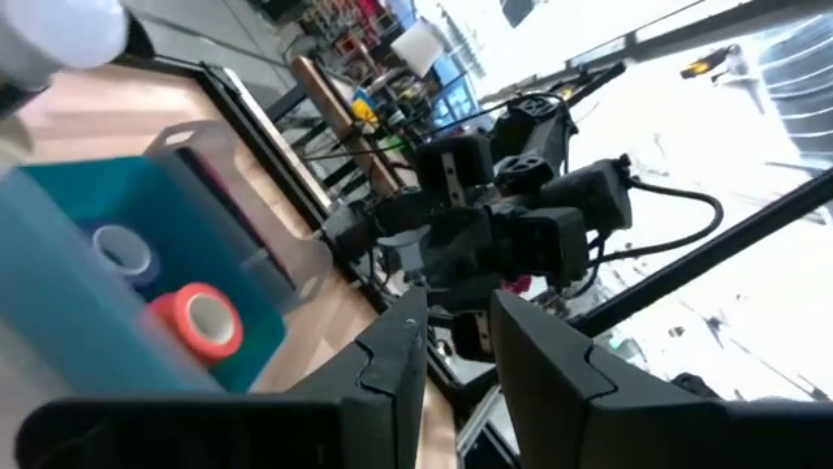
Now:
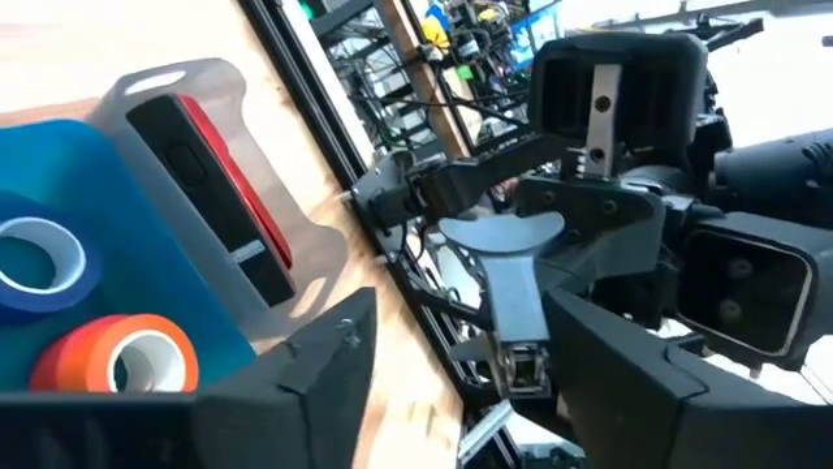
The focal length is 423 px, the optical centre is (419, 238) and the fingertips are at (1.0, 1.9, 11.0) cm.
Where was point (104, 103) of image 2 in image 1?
[153, 149]
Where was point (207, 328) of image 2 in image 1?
[250, 306]
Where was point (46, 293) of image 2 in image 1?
[135, 273]
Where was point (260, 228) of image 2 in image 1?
[265, 241]
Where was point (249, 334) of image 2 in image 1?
[281, 312]
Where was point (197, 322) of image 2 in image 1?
[240, 300]
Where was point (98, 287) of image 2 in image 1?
[163, 273]
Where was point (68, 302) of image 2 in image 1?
[149, 279]
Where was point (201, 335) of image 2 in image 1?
[245, 309]
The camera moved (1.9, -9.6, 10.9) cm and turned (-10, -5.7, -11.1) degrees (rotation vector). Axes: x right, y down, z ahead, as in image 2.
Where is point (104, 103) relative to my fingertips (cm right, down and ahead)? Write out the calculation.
Match in image 1: (153, 149)
Lens distortion: small
With the camera's turn undone = (153, 149) rotated by (10, 5.7, 11.1) degrees = (223, 29)
Disparity in x = 223 - 104 = 119 px
Pixels from centre = 223 - 419 = -196 px
Depth = (focal length × move right - pixels from centre × move ahead) / disparity = (423 × 1.9 - (-196) × 10.9) / 119 = (803.7 - (-2136.4)) / 119 = 2940.1 / 119 = 24.7 cm
Right of the camera ≈ -18.7 cm
Down from the camera ≈ -8.0 cm
Offset = (right, down, depth) - fingertips = (-18.7, -8.0, 24.7) - (1.0, 1.9, 11.0) = (-19.7, -9.9, 13.7) cm
Would the fingertips close on that exact spot? no
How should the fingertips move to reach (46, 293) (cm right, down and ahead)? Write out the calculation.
Match in image 1: (135, 273)
Lens distortion: small
With the camera's turn undone = (135, 273) rotated by (10, 5.7, 11.1) degrees = (195, 151)
Disparity in x = 195 - 46 = 149 px
Pixels from centre = 195 - 419 = -224 px
Depth = (focal length × move right - pixels from centre × move ahead) / disparity = (423 × 1.9 - (-224) × 10.9) / 149 = (803.7 - (-2441.6)) / 149 = 3245.3 / 149 = 21.8 cm
Right of the camera ≈ -19.6 cm
Down from the camera ≈ 2.9 cm
Offset = (right, down, depth) - fingertips = (-19.6, 2.9, 21.8) - (1.0, 1.9, 11.0) = (-20.6, 1.0, 10.8) cm
Would the fingertips close on that exact spot? no
